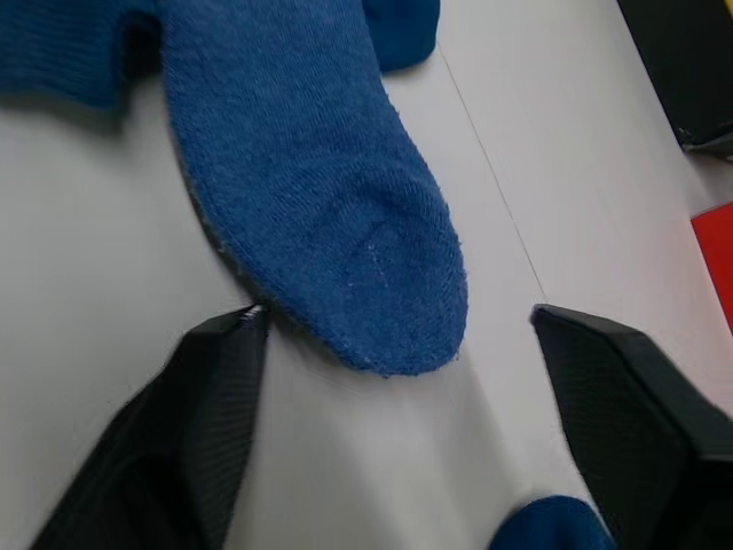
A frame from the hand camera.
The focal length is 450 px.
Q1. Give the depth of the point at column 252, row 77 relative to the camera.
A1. Estimated at 4.1 inches.

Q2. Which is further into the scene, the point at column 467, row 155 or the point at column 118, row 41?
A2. The point at column 467, row 155 is further.

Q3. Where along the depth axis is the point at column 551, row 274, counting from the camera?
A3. It's about 7.3 inches away.

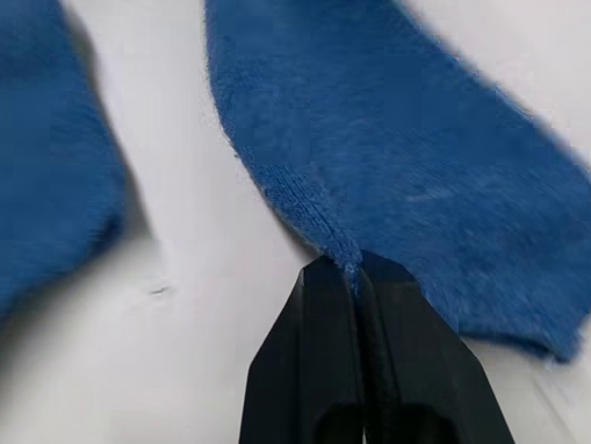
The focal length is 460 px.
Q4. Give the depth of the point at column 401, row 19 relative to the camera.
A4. Estimated at 5.5 inches.

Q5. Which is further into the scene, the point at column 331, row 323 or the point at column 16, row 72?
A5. The point at column 16, row 72 is further.

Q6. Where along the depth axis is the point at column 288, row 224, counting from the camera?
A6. It's about 4.7 inches away.

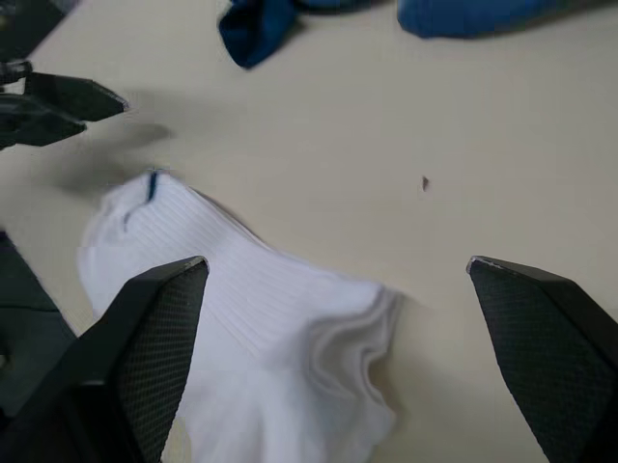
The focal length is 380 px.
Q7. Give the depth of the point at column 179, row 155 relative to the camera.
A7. Estimated at 10.1 inches.

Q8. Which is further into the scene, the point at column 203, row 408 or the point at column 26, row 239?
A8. The point at column 26, row 239 is further.

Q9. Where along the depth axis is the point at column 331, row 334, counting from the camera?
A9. It's about 6.0 inches away.

